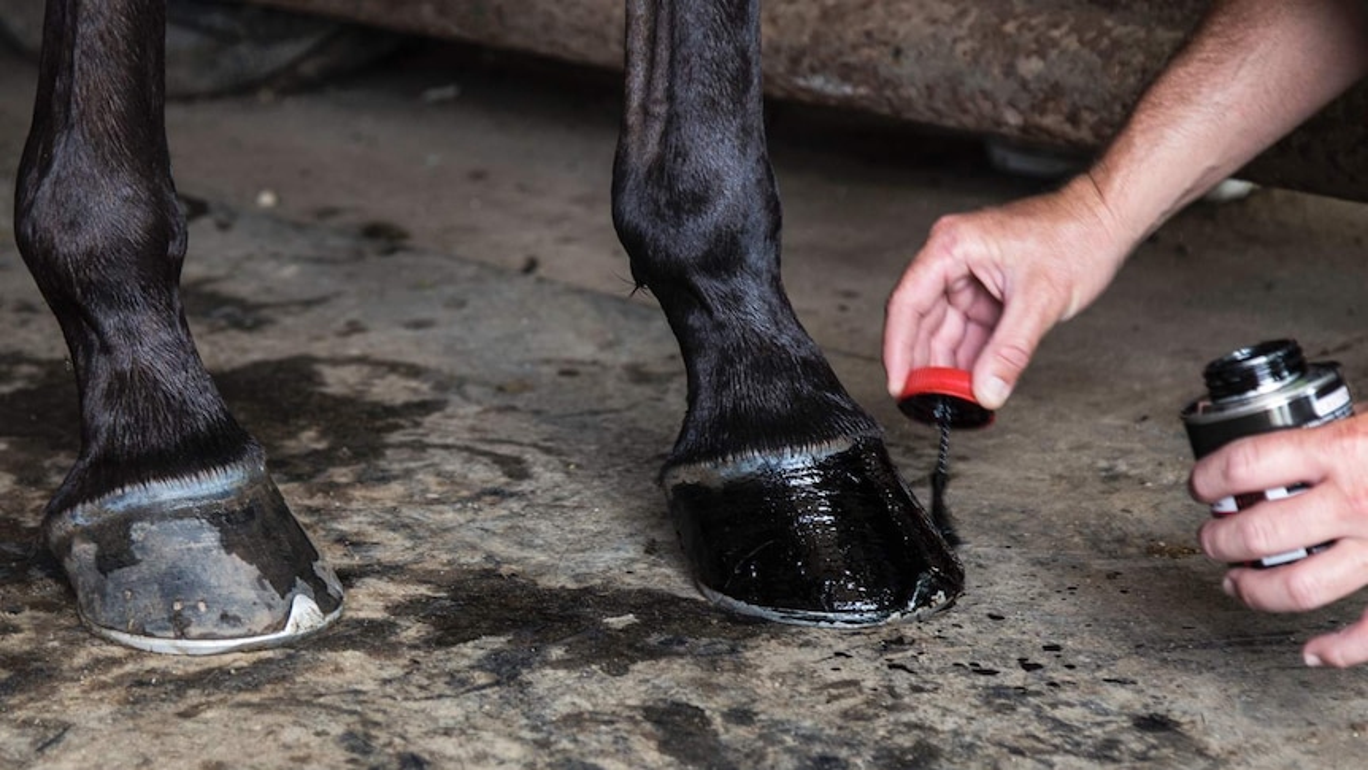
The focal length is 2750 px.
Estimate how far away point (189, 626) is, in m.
1.384
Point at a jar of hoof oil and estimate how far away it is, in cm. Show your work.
Position in the image: (1264, 410)
Edges: (1251, 565), (1279, 340)
Apparent span = sqrt((1279 - 1251)^2 + (565 - 340)^2) = 227 px
Actual span: about 10.4 cm
Depth = focal length * actual span / apparent span = 2750 * 10.4 / 227 = 126.0 cm
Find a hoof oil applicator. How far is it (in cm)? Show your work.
Position in the image: (943, 413)
Edges: (940, 367), (946, 519)
Apparent span = sqrt((946 - 940)^2 + (519 - 367)^2) = 152 px
Actual span: about 7.9 cm
Depth = focal length * actual span / apparent span = 2750 * 7.9 / 152 = 142.9 cm
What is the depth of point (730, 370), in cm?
147.8
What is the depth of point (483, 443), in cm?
170.5
